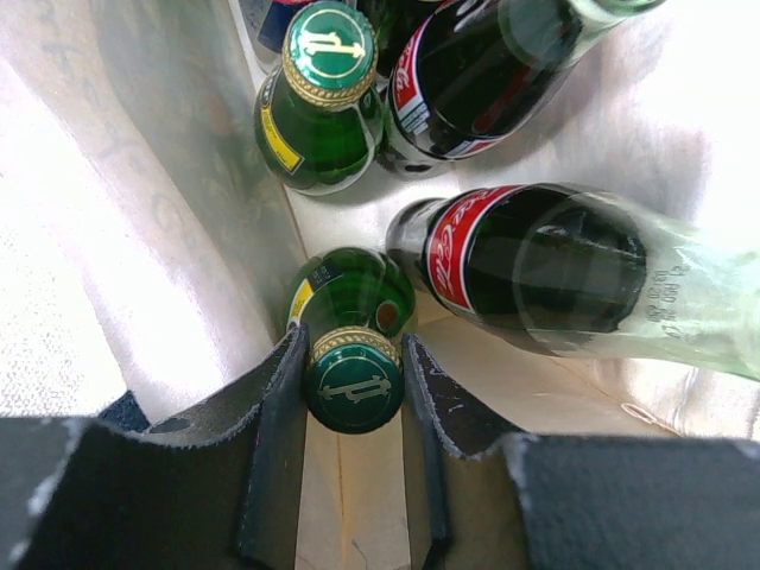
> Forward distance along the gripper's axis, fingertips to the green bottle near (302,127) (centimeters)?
8.5 centimeters
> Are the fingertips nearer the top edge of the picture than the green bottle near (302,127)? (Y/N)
N
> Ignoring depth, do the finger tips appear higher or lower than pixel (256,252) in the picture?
lower
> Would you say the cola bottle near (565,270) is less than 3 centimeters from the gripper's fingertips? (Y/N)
N
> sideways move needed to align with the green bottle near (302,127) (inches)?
1.0 inches to the left
